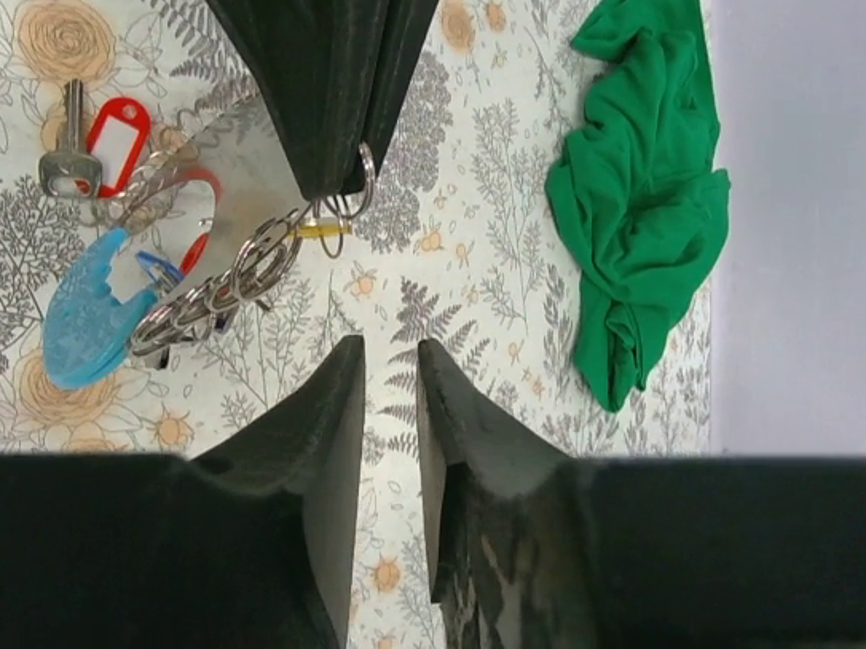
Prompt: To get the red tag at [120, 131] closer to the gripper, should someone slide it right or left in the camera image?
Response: right

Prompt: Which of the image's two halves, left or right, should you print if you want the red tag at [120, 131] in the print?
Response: left

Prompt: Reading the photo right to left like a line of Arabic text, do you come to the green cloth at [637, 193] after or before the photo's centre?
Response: before

